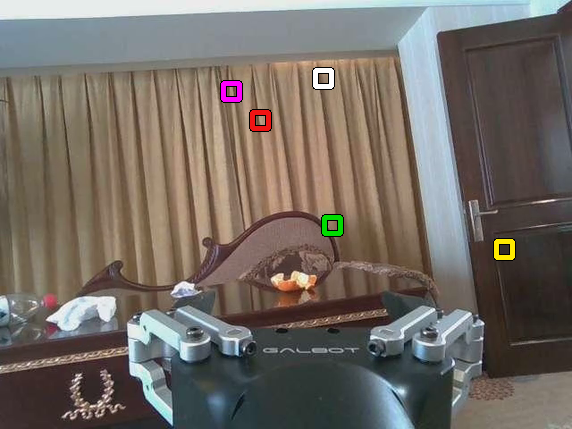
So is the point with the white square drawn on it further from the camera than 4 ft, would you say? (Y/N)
Y
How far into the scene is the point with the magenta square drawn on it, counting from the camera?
approximately 9.2 ft
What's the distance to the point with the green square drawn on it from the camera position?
approximately 9.2 ft
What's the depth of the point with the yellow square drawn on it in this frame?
approximately 6.4 ft
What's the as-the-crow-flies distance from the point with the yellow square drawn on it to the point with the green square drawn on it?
approximately 4.0 ft
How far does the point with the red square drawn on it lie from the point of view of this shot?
approximately 9.3 ft
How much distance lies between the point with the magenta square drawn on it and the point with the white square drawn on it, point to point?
approximately 2.5 ft
